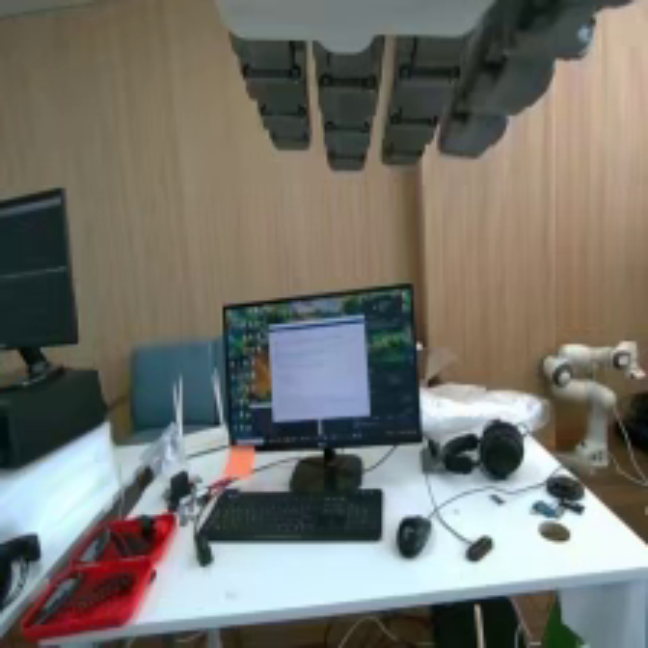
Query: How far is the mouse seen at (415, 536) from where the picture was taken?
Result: 0.83 m
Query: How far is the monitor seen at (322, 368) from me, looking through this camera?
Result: 1.10 m
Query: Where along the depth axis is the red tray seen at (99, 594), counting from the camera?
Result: 0.81 m
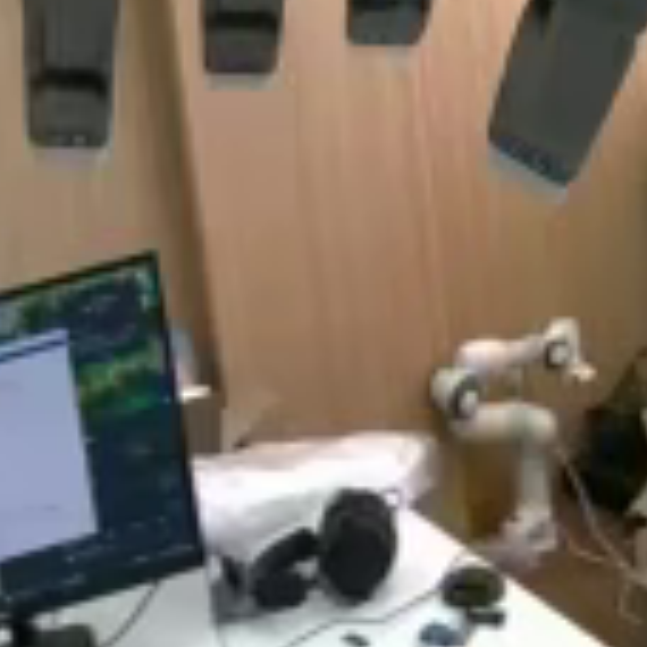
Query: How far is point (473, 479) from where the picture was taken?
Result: 2.98 m
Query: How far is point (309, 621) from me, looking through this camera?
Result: 1.04 m
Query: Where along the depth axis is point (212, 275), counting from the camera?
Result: 2.52 m
